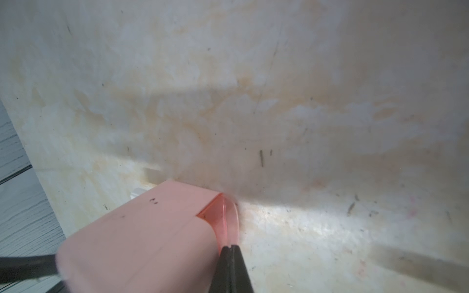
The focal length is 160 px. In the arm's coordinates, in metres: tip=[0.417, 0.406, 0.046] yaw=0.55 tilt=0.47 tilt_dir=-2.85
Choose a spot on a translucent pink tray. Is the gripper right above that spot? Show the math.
Translucent pink tray: pixel (223, 221)
Where the gripper would land: (248, 218)
Error right in the image ≈ -0.017 m
Error up in the image ≈ -0.004 m
Image right, in the arm's axes = (cos(yaw), sin(yaw)) = (cos(0.55), sin(0.55)) = (0.853, 0.523)
Image up, in the arm's axes = (-sin(yaw), cos(yaw)) = (-0.523, 0.853)
Move = error right × image right + error up × image up = -0.017 × (0.853, 0.523) + (-0.004) × (-0.523, 0.853) = (-0.012, -0.012) m
Goal = tip + move = (0.417, 0.406) + (-0.012, -0.012) = (0.405, 0.394) m
Length of the move = √((-0.012)² + (-0.012)²) = 0.017 m
Lined up (within 0.02 m)? 0.017 < 0.02, so yes
